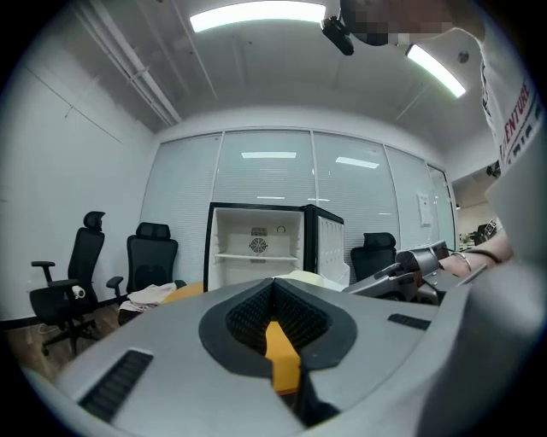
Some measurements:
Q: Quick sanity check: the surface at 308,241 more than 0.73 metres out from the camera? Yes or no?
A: no
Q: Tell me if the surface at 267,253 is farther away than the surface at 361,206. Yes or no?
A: no
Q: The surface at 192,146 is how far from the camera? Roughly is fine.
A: around 1.4 metres
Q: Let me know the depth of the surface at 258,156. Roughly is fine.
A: around 1.3 metres
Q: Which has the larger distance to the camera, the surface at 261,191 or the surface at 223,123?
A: the surface at 223,123
